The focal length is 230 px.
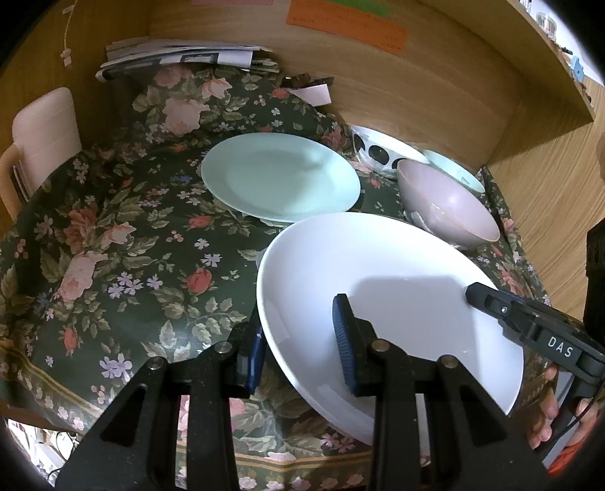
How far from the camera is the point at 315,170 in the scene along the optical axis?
0.966 ft

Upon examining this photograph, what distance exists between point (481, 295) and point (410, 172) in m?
0.193

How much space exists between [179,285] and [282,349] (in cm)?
9.8

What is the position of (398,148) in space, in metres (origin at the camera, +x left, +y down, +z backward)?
(-0.180, -0.179, -0.383)

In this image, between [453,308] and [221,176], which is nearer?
[453,308]

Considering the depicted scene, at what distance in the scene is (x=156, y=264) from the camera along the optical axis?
0.151 m

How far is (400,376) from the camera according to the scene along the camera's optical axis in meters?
0.060

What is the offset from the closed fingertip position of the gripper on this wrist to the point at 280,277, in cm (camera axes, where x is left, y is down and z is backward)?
(1.2, -1.7, 0.7)

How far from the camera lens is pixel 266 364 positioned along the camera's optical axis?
0.126m

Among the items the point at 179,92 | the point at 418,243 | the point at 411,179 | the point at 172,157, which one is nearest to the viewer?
the point at 418,243

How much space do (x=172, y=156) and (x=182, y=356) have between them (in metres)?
0.244

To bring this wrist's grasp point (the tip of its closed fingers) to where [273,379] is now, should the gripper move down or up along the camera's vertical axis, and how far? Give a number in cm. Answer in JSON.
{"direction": "down", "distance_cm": 4.6}

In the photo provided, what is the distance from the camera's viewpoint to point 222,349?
0.077 m

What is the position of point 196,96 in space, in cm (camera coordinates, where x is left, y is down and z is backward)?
(13.0, -18.0, -22.0)

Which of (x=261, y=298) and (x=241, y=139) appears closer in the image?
(x=261, y=298)

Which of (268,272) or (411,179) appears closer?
(268,272)

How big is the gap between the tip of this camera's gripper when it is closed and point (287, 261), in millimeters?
26

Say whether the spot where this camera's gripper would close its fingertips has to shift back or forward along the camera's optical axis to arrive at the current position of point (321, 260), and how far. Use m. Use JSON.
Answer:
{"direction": "forward", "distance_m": 0.021}

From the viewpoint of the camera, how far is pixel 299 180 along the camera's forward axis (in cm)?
27.0

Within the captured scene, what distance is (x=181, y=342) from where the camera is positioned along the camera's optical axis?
0.121 meters

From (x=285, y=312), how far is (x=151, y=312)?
3.73 inches

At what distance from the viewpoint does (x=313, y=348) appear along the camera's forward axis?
0.343 feet

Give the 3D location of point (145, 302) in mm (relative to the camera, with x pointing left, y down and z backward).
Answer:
(108, 40, -129)

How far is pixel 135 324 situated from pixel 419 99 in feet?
1.713

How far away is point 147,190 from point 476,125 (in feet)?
1.993

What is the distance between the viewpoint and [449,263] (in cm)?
17.9

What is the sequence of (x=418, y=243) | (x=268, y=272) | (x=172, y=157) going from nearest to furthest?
(x=268, y=272) < (x=418, y=243) < (x=172, y=157)
